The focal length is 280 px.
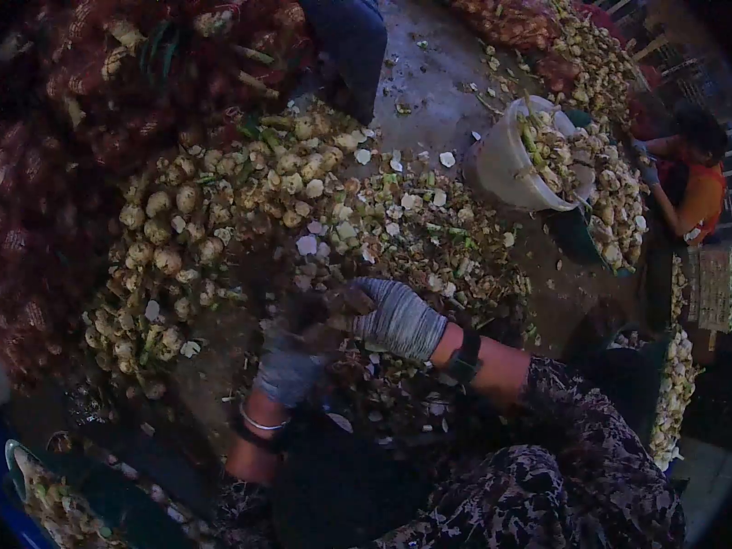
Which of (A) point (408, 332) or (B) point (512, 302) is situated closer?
(A) point (408, 332)

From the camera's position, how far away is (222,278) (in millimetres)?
528

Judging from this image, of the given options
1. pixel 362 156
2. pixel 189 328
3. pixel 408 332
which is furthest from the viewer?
pixel 362 156

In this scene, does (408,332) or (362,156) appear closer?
(408,332)

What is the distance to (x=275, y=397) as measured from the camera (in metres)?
0.275

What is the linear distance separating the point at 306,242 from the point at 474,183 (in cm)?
42.0

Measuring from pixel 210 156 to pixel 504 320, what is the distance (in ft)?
2.550

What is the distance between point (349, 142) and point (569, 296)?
80.4 cm

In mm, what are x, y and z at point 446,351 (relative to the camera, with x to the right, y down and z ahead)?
(86, 82, 285)

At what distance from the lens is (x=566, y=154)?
0.440m

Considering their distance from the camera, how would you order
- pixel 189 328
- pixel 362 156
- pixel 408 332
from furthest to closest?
pixel 362 156, pixel 189 328, pixel 408 332

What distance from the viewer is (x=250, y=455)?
259 mm

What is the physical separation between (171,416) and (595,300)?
1.385 m

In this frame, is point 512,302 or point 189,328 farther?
point 512,302

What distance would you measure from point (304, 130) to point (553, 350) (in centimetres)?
92.3

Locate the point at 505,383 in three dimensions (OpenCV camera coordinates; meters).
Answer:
(0.153, 0.117, 0.263)

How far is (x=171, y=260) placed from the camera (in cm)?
40.8

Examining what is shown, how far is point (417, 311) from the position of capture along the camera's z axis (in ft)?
0.984

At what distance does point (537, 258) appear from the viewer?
725 millimetres

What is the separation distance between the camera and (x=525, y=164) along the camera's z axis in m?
0.439

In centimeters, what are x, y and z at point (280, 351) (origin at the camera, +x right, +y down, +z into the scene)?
(-9.5, 8.6, 29.4)

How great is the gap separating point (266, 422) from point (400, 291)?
21.8 centimetres

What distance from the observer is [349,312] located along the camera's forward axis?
0.312 meters
